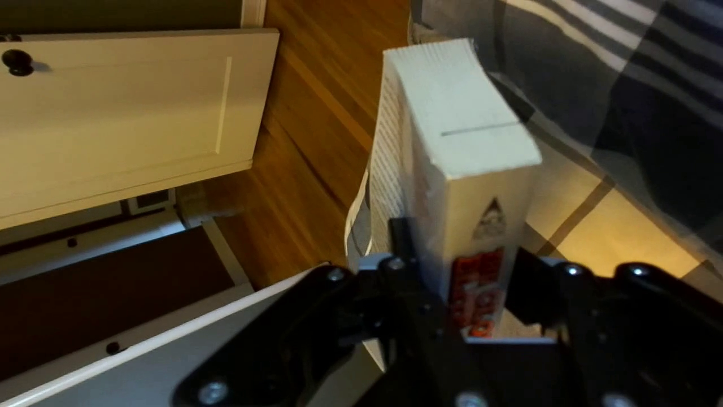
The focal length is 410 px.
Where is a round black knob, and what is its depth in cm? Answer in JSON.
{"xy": [18, 61], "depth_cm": 126.4}
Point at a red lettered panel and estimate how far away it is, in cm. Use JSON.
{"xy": [477, 289], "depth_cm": 13.1}
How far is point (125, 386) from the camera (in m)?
1.47
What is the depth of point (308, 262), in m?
2.26
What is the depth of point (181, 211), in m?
4.09
